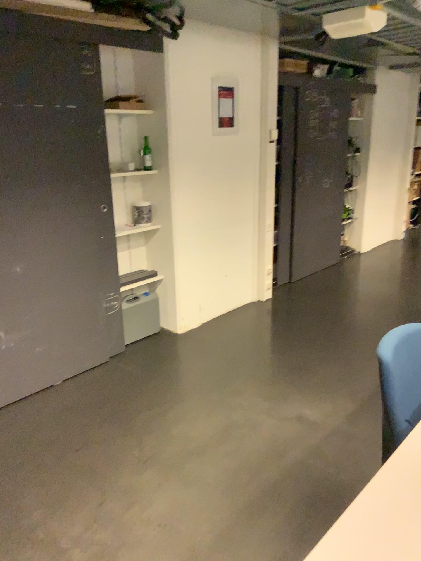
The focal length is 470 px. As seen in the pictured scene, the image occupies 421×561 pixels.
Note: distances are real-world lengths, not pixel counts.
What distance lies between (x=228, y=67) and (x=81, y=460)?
2921 mm

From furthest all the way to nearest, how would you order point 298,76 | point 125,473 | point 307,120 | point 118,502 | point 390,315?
point 307,120
point 298,76
point 390,315
point 125,473
point 118,502

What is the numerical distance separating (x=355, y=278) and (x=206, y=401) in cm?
276

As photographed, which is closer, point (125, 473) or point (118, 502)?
point (118, 502)

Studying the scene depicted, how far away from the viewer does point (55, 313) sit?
2855mm

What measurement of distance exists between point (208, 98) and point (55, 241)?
5.29ft

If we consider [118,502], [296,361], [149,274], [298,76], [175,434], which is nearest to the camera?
[118,502]

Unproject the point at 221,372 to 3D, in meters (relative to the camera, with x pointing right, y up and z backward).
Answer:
(0.08, -0.65, -3.06)

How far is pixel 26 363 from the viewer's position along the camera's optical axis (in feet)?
9.10

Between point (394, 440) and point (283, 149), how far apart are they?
3469 mm

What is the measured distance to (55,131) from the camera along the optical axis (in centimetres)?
264

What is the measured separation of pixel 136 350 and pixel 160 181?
1260 millimetres

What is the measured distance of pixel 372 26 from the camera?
101 inches

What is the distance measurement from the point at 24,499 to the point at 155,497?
1.86ft

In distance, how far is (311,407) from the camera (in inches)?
104

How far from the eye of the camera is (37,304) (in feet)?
9.03

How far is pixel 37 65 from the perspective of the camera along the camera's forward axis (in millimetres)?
2496

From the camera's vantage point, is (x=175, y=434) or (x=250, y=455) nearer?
(x=250, y=455)

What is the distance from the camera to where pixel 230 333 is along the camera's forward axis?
3.66m

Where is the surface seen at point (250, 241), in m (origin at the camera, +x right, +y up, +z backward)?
(0.36, 0.30, -4.19)

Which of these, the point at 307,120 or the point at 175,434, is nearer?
the point at 175,434

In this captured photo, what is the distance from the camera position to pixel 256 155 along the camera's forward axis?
3.99 m

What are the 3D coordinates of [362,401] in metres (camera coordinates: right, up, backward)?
(0.88, -0.73, -2.69)
